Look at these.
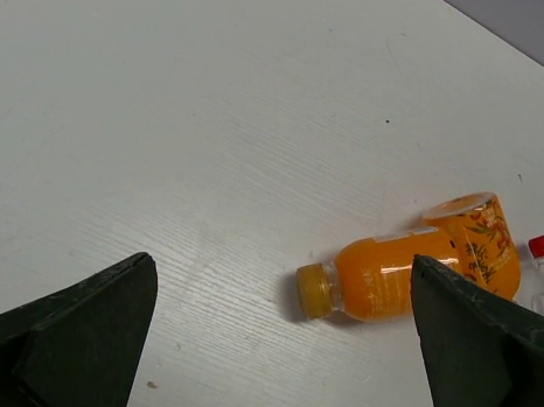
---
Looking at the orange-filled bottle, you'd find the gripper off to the left in this shot.
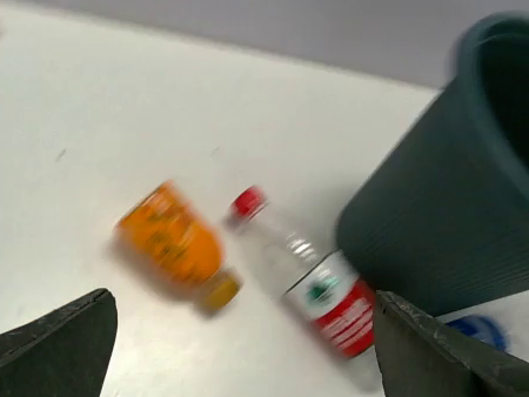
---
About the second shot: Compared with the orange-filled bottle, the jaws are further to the right in the image.
